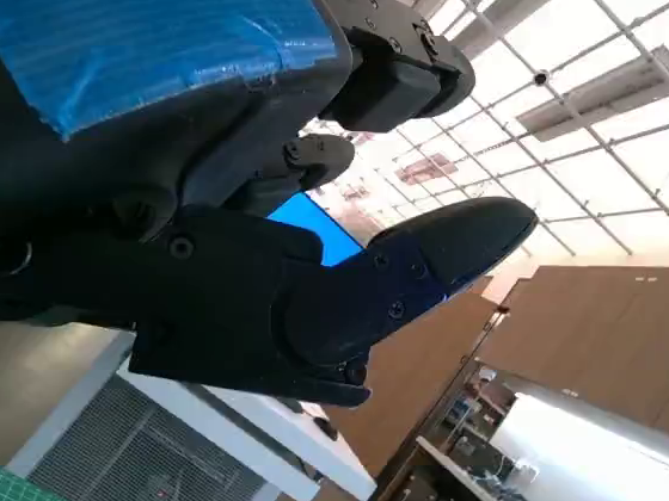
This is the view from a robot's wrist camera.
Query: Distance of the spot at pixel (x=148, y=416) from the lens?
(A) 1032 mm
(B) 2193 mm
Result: A
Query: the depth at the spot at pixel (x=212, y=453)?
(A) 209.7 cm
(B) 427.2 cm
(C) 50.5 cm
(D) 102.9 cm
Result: D
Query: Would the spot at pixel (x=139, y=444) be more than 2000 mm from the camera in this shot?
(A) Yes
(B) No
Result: B
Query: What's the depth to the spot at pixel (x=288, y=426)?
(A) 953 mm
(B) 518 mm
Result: A
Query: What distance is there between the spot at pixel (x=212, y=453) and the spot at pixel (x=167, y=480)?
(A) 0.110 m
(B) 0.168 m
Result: A
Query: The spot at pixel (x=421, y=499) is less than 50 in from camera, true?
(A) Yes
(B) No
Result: B
